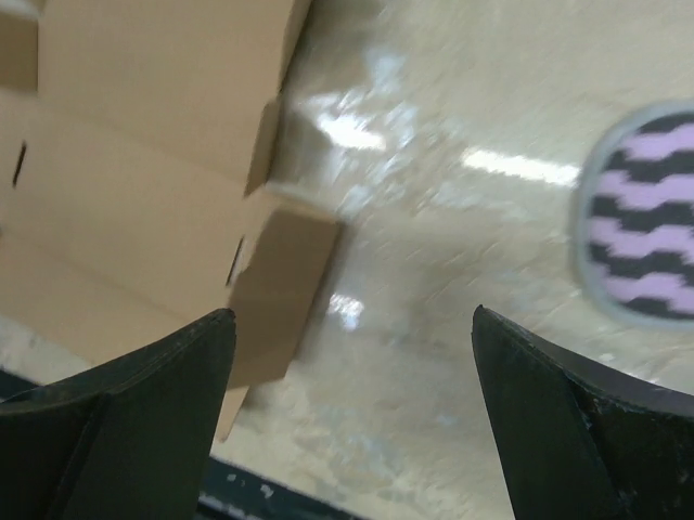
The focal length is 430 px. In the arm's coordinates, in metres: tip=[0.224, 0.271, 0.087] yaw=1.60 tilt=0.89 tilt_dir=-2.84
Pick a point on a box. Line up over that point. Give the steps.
Box: at (136, 157)
Spot straight below the gripper: (398, 297)
Offset right in the picture: about -0.160 m
Offset up in the picture: about 0.081 m
Picture right, in the arm's axes = (cos(yaw), sin(yaw)) = (cos(1.60), sin(1.60)) = (-0.029, 1.000)
Picture up, in the arm's axes = (-sin(yaw), cos(yaw)) = (-1.000, -0.029)
Move = offset right * picture right + offset up * picture up = -0.160 * (-0.029, 1.000) + 0.081 * (-1.000, -0.029) = (-0.076, -0.162) m
New position = tip + move = (0.224, 0.271) + (-0.076, -0.162) = (0.148, 0.109) m
Distance to move = sqrt((-0.076)^2 + (-0.162)^2) = 0.179 m
Lined up already (within 0.02 m)? 0.179 >= 0.02, so no
